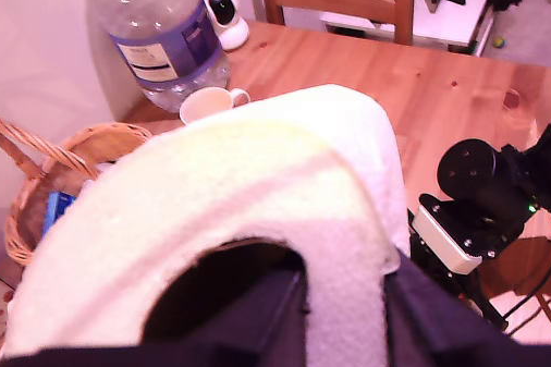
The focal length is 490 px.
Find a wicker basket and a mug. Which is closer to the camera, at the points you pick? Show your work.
Wicker basket: pixel (71, 162), depth: about 51.7 cm
Mug: pixel (208, 100), depth: about 75.5 cm
Depths: 51.7 < 75.5
Answer: wicker basket
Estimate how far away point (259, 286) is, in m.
0.100
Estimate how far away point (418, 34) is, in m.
1.384
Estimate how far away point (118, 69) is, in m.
0.836
